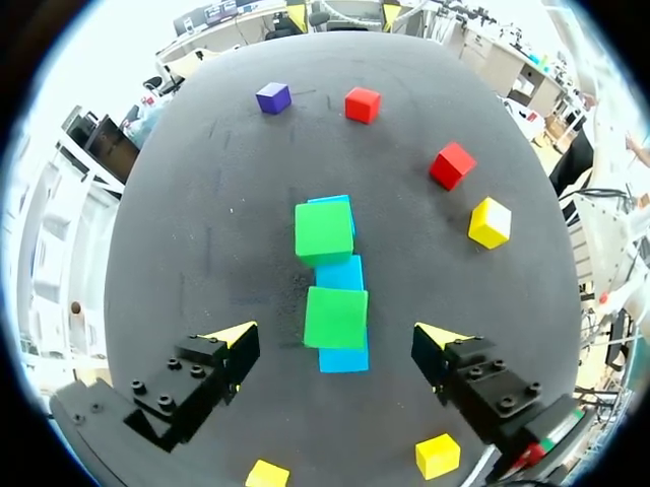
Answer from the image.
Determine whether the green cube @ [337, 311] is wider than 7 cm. nope
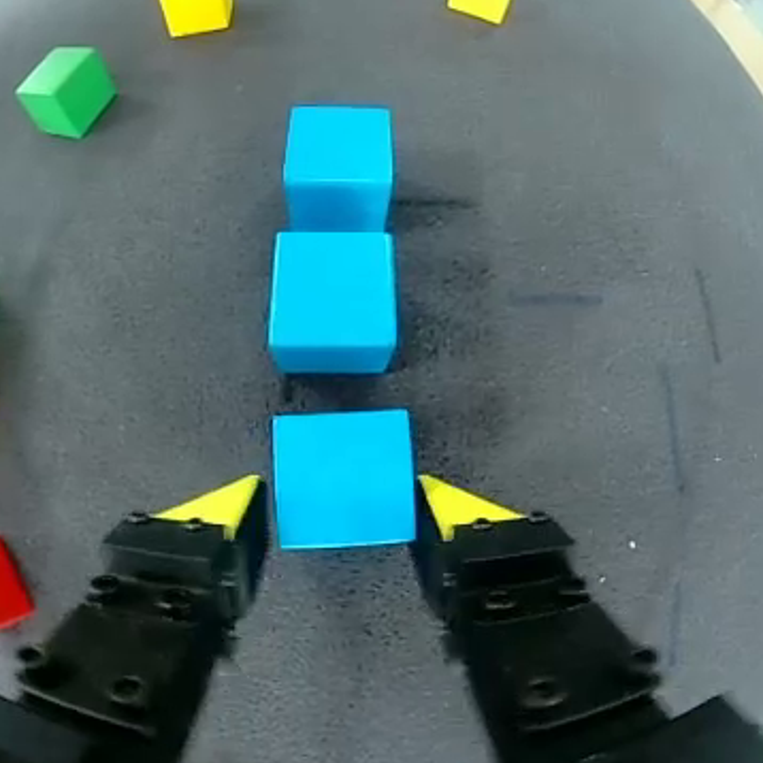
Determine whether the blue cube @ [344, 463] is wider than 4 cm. nope
